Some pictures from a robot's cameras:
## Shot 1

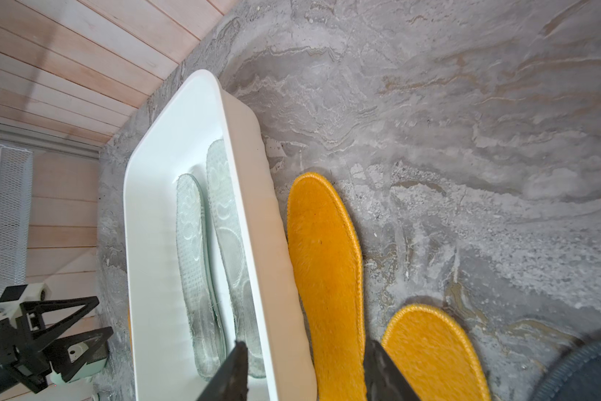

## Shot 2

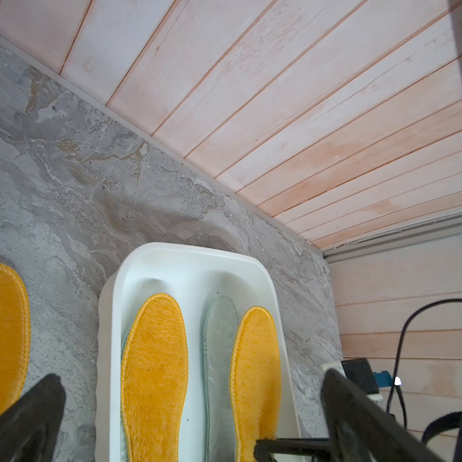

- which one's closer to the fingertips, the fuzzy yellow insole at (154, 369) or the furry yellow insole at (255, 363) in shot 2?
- The fuzzy yellow insole
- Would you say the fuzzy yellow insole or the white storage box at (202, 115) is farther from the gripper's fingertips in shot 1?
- The white storage box
